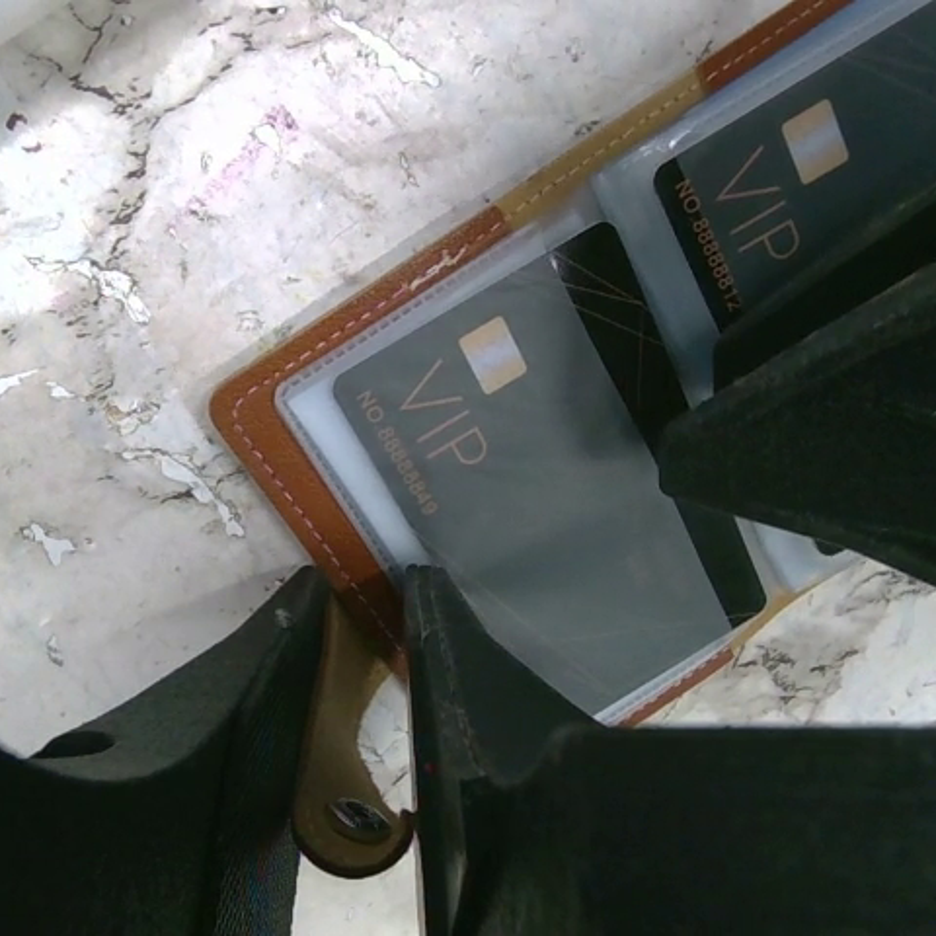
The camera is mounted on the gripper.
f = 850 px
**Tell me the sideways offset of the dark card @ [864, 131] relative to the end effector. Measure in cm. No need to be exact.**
For the dark card @ [864, 131]: 9 cm right.

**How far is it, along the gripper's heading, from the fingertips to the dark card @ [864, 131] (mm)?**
That'd be 56 mm.

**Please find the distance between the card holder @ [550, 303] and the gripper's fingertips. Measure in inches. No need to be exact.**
Distance is 2 in.

